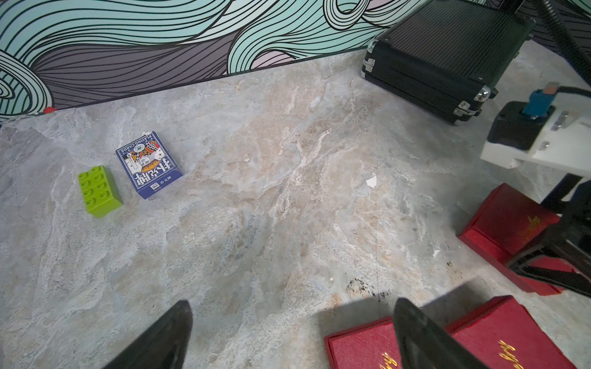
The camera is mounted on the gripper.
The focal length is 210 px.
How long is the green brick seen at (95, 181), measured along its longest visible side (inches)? Roughly 2.7 in.
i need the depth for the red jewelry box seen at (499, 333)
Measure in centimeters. Around 18.2 cm.
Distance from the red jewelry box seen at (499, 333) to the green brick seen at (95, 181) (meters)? Straight line: 0.481 m.
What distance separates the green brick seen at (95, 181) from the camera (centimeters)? Looks like 28.3 cm.
